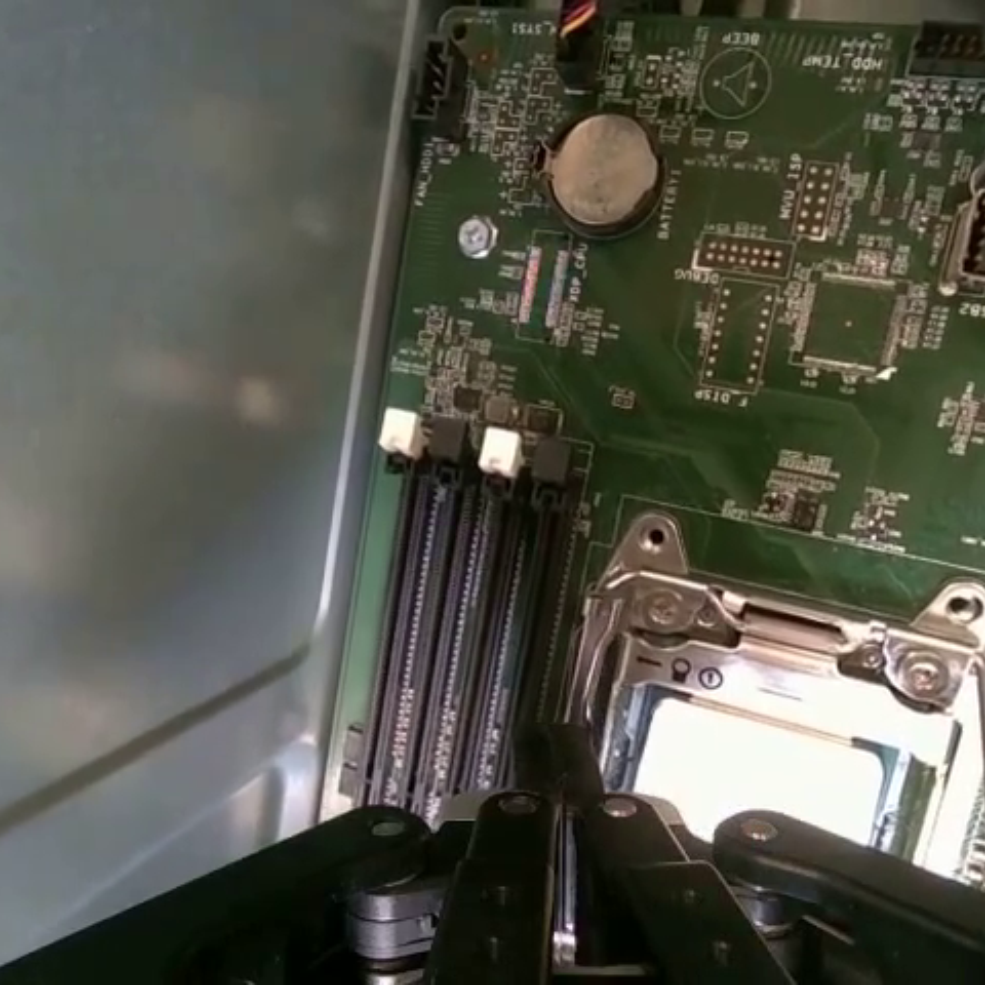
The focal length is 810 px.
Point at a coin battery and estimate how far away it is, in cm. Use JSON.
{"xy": [602, 169], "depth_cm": 14.8}
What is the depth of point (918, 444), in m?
0.142
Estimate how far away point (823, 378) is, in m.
0.146
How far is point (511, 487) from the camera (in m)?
0.153
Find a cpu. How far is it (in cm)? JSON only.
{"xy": [766, 776], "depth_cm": 14.9}
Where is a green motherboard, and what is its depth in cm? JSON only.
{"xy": [858, 431], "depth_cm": 14.5}
